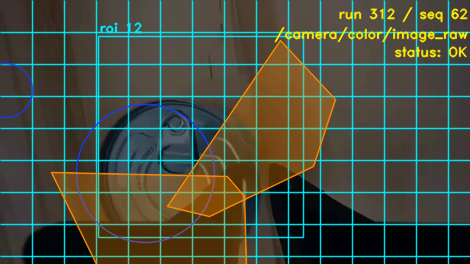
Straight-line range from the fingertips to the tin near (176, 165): 4 cm.
